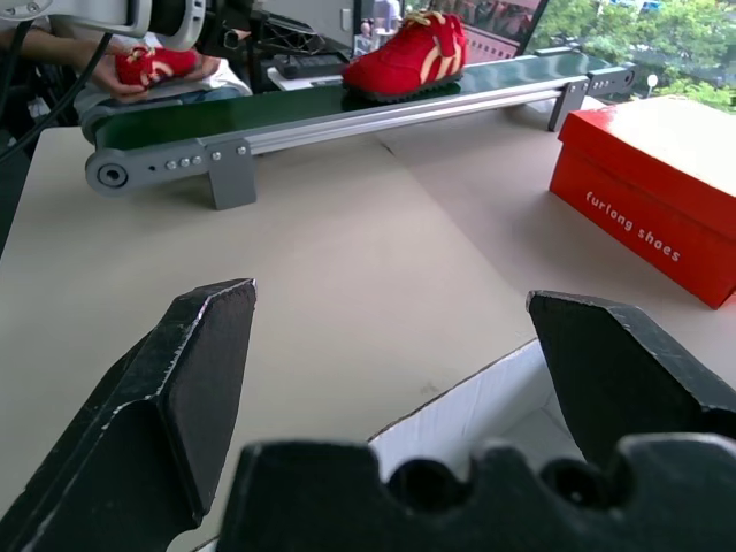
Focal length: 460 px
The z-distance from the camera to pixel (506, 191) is 0.45 metres.
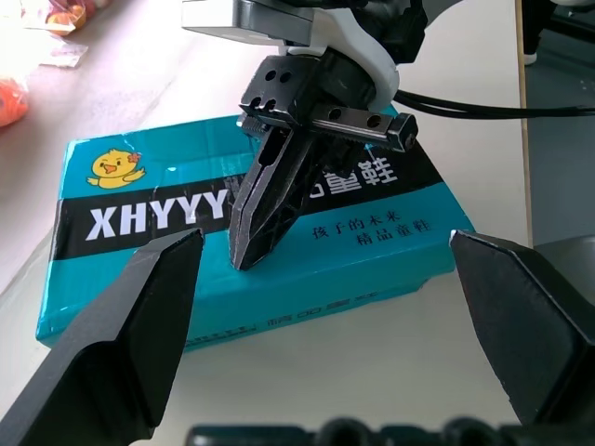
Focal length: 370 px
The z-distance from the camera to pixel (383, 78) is 0.17 metres.
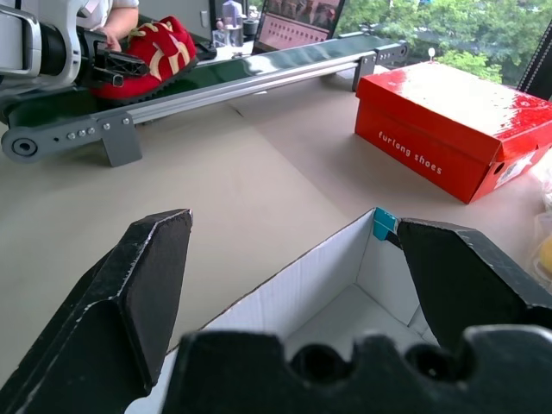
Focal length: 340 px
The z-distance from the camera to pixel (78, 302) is 0.06 metres.
